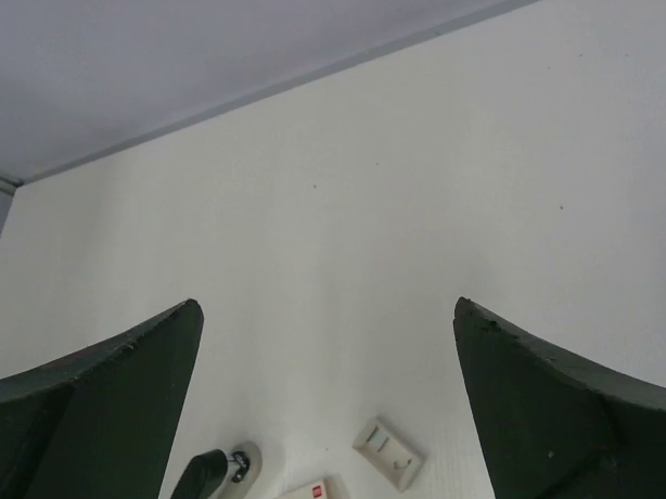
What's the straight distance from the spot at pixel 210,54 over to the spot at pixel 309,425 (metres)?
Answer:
It comes to 0.483 m.
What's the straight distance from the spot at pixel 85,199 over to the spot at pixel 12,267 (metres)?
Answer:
It comes to 0.182 m.
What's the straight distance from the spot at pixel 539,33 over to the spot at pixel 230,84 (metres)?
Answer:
It comes to 0.409 m.
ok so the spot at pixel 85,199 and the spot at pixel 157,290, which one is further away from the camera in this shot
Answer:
That's the spot at pixel 85,199.
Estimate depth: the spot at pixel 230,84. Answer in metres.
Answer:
Close to 0.620 m.
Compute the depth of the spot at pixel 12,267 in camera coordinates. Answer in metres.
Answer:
It's 0.725 m away.
